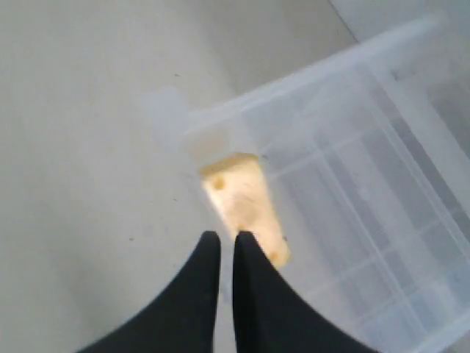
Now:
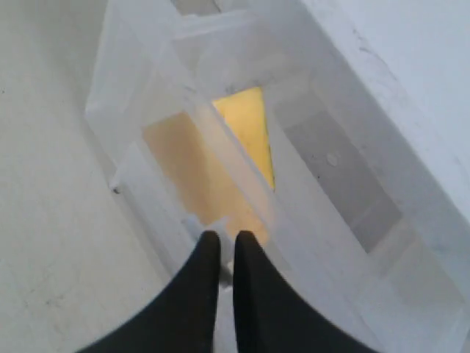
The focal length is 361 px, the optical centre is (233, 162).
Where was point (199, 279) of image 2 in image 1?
on the gripper
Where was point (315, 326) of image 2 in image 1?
on the gripper
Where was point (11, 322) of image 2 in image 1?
hidden
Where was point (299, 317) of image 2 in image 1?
on the gripper
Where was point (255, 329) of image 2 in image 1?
on the gripper
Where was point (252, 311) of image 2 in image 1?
on the gripper
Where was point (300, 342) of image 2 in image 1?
on the gripper
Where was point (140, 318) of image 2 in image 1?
on the gripper
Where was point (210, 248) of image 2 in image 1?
on the gripper
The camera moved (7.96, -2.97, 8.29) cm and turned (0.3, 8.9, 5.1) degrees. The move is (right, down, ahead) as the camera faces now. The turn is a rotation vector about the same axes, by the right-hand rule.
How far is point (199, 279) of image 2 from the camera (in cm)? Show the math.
Same point in image 1: it moves with the camera, so can't triangulate
Depth by eye ≈ 8.5 cm
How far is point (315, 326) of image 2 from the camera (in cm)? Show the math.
Same point in image 1: it moves with the camera, so can't triangulate
Depth by eye ≈ 6.8 cm
